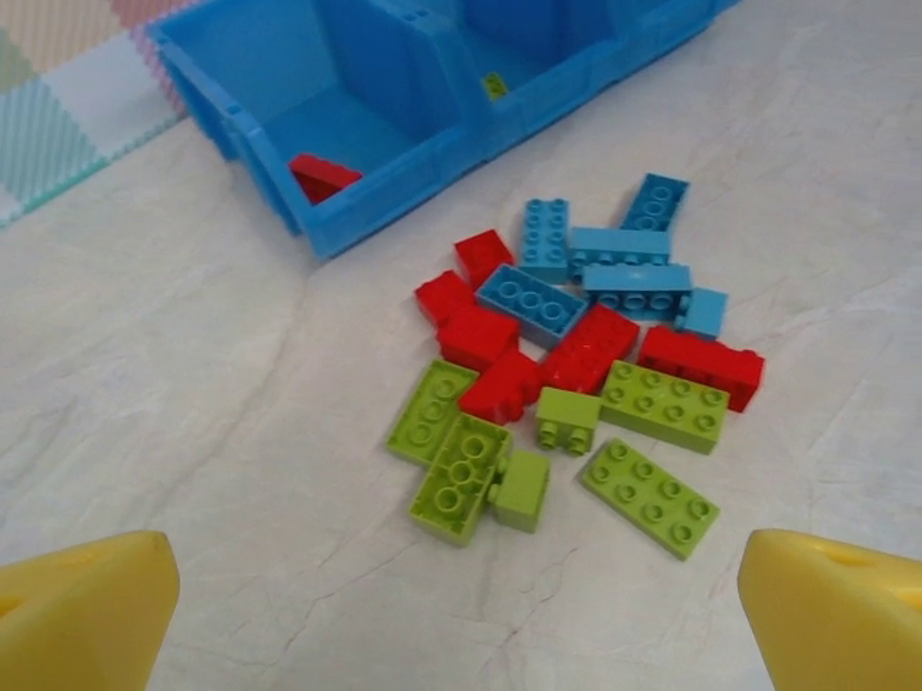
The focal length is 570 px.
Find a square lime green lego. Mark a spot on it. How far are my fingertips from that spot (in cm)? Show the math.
Where the fingertips would meet: at (457, 561), depth ≈ 9.3 cm
Square lime green lego: at (421, 428), depth ≈ 33.1 cm
Ahead = object depth − fingertip depth = 33.1 − 9.3 = 23.8 cm
Right of the fingertips ≈ -1.9 cm
Down from the fingertips ≈ 1.2 cm
Distance = √(ahead² + right² + down²) = √(23.8² + (-1.9)² + 1.2²) = 23.9 cm
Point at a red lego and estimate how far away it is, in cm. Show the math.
Location: (693, 359)
Opposite edges: (647, 333), (757, 387)
Apparent size = √((757 − 647)² + (387 − 333)²) = 123 px
Real size ≈ 6.3 cm
Depth = focal length × real size / apparent size = 570 × 6.3 / 123 = 29.2 cm
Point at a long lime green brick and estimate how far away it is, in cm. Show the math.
Location: (667, 510)
Opposite edges: (631, 520), (665, 472)
Apparent size = √((665 − 631)² + (520 − 472)²) = 59 px
Real size ≈ 3.2 cm
Depth = focal length × real size / apparent size = 570 × 3.2 / 59 = 30.9 cm
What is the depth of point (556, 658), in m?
0.26
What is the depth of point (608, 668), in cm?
25.9
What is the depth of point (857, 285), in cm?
35.5
